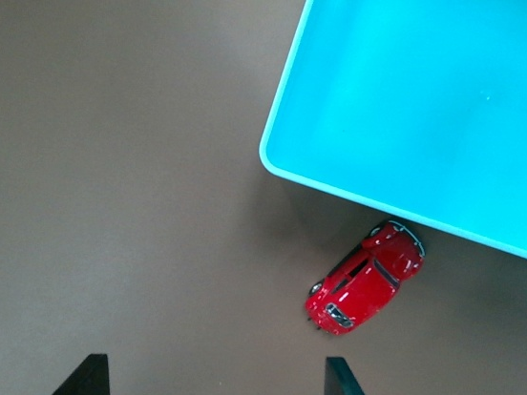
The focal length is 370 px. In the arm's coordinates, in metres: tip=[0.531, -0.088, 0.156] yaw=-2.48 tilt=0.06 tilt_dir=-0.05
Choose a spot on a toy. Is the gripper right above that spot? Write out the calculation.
Toy: pixel (368, 277)
Where the gripper would land: (238, 284)
Error right in the image ≈ 0.104 m
Error up in the image ≈ 0.012 m
Image right, in the arm's axes = (cos(yaw), sin(yaw)) = (cos(-2.48), sin(-2.48)) = (-0.789, -0.614)
Image up, in the arm's axes = (-sin(yaw), cos(yaw)) = (0.614, -0.789)
Move = error right × image right + error up × image up = 0.104 × (-0.789, -0.614) + 0.012 × (0.614, -0.789) = (-0.075, -0.073) m
Goal = tip + move = (0.531, -0.088) + (-0.075, -0.073) = (0.456, -0.161) m
Distance to move = √((-0.075)² + (-0.073)²) = 0.105 m
Lined up (within 0.02 m)? 0.105 ≥ 0.02, so no
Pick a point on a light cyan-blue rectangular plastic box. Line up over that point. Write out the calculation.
Light cyan-blue rectangular plastic box: pixel (409, 114)
Where the gripper would land: (238, 284)
Error right in the image ≈ 0.144 m
Error up in the image ≈ 0.143 m
Image right, in the arm's axes = (cos(yaw), sin(yaw)) = (cos(-2.48), sin(-2.48)) = (-0.789, -0.614)
Image up, in the arm's axes = (-sin(yaw), cos(yaw)) = (0.614, -0.789)
Move = error right × image right + error up × image up = 0.144 × (-0.789, -0.614) + 0.143 × (0.614, -0.789) = (-0.026, -0.201) m
Goal = tip + move = (0.531, -0.088) + (-0.026, -0.201) = (0.505, -0.289) m
Distance to move = √((-0.026)² + (-0.201)²) = 0.203 m
Lined up to begin with (within 0.02 m)? 0.203 ≥ 0.02, so no
